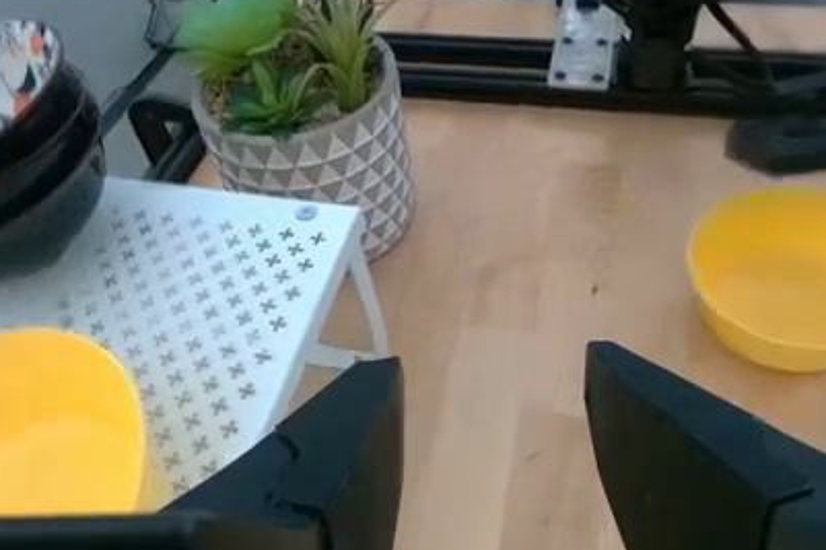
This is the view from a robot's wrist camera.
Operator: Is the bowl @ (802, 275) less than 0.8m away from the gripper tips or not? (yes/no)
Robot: yes
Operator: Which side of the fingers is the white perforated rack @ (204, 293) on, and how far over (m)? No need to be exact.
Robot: 0.11m to the left
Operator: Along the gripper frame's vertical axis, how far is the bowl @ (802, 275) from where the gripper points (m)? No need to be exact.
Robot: 0.10m down
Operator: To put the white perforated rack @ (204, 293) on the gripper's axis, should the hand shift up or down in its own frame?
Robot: down
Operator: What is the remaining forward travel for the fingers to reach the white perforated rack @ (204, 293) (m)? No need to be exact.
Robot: 0.17m
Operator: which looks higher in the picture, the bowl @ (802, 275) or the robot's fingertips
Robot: the bowl @ (802, 275)
